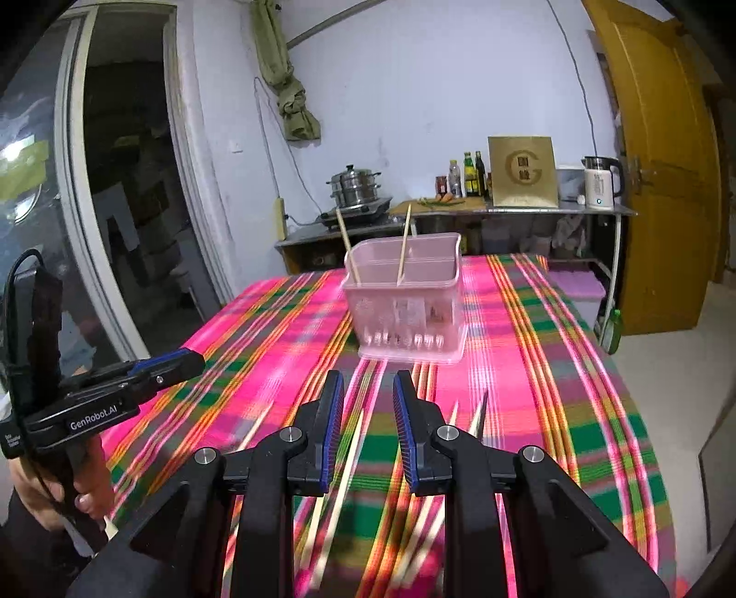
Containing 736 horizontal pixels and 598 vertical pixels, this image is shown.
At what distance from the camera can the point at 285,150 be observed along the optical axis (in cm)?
144.9

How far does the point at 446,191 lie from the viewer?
146.5cm

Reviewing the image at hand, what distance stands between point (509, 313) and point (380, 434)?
0.911 feet

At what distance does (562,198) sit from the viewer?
43.11 inches

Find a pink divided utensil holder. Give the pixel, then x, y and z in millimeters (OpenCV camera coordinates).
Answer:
(410,302), at (51, -7, 325)

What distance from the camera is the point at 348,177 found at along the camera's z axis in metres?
1.332

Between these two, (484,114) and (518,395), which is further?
(484,114)

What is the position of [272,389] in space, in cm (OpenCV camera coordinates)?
(-12.9, 11.2, 36.6)

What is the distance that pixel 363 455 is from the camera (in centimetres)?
25.0

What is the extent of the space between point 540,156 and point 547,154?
3.3 centimetres

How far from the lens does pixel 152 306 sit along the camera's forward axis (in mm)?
2670

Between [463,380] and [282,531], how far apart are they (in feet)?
0.972

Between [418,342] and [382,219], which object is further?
[382,219]

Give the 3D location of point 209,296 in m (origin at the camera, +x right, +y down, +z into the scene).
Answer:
(-1.125, -0.088, 1.823)

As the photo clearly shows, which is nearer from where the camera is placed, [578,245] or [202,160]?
[202,160]

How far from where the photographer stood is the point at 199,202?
3.642 ft

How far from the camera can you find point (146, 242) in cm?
242.6

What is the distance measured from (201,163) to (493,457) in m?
1.440
